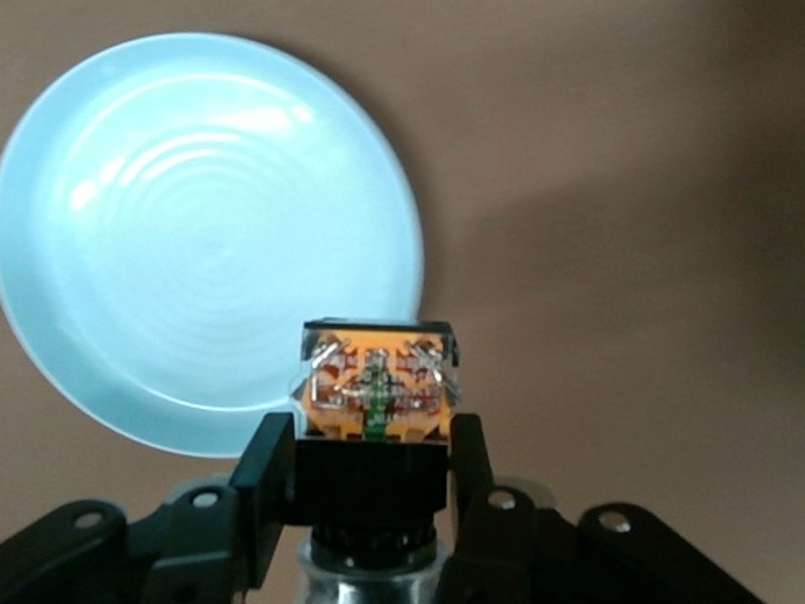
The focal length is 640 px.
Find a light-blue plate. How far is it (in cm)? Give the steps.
Pixel: (195, 200)
Endpoints: (32, 358), (355, 103)
Size in the image = √((355 - 32)² + (358 - 103)²) = 412 px
Physical size ≈ 18.3 cm
Depth = focal length × physical size / size in the image = 640 × 18.3 / 412 = 28.4 cm
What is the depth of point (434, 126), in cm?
27.3
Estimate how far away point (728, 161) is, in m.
0.272
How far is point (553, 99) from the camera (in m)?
0.269
